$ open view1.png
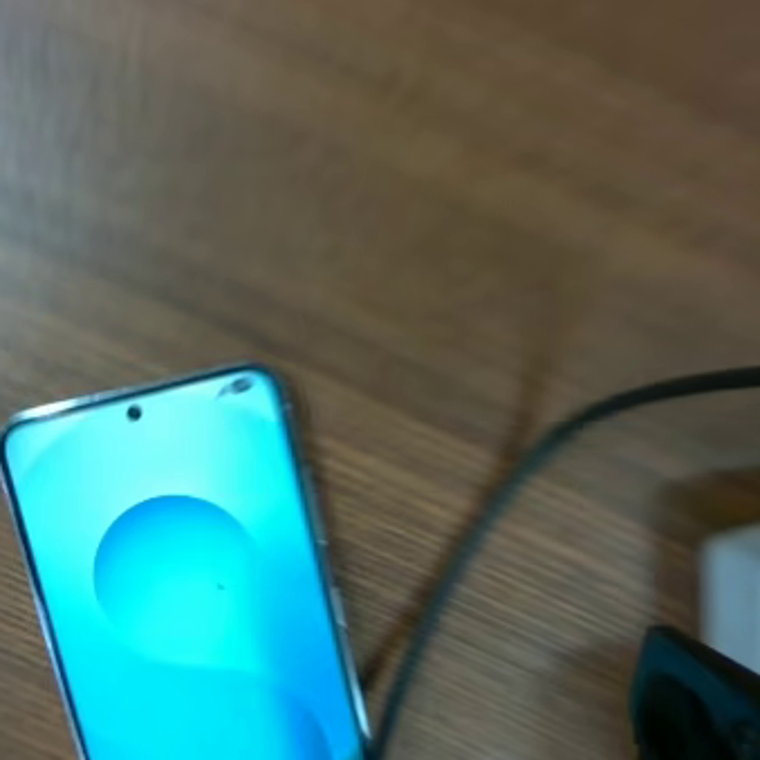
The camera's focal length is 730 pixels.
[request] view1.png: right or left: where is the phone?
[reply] left
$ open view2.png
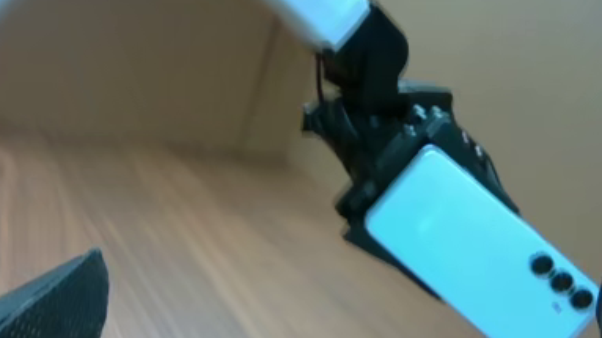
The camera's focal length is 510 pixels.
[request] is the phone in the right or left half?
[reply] right
